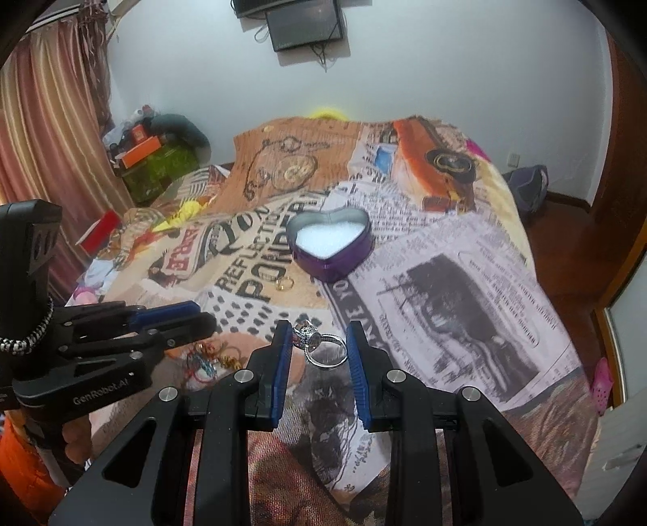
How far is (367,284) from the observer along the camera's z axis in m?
0.246

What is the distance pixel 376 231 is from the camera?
314 millimetres

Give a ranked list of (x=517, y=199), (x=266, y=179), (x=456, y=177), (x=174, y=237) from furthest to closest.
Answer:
(x=517, y=199), (x=266, y=179), (x=456, y=177), (x=174, y=237)

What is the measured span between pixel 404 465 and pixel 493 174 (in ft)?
2.317

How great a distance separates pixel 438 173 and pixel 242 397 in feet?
2.150

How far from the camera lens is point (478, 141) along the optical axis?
44.78 inches

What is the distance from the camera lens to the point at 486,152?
116.8cm

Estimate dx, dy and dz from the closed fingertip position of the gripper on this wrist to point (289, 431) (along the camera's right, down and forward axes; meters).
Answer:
(-0.017, 0.065, 0.002)

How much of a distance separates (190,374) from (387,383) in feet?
0.583

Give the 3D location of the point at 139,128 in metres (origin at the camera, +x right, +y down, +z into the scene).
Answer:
(-1.097, -0.867, 1.098)

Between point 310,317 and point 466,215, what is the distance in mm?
259

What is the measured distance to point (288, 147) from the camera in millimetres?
653

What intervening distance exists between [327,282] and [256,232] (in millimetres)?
144

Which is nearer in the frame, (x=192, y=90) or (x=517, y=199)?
(x=517, y=199)

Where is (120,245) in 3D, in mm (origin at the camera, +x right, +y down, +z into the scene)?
(-777, -88, 775)

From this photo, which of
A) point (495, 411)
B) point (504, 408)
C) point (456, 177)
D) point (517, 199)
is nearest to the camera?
point (495, 411)

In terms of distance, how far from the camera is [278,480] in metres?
0.105

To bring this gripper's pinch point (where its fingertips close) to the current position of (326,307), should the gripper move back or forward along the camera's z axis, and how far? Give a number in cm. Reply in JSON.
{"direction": "forward", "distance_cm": 10.6}

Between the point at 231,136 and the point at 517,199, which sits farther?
the point at 231,136

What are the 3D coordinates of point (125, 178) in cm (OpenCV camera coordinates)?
(-137.2, -64.1, 133.9)

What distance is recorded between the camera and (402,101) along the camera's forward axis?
3.686ft

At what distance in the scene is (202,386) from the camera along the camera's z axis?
170mm

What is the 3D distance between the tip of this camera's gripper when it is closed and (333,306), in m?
0.107

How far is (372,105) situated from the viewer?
119.1 cm

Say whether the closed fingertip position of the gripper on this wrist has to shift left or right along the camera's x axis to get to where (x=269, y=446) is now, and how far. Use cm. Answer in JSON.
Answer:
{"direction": "left", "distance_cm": 2.8}

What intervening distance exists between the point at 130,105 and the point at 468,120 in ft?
8.279

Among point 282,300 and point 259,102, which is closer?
point 282,300
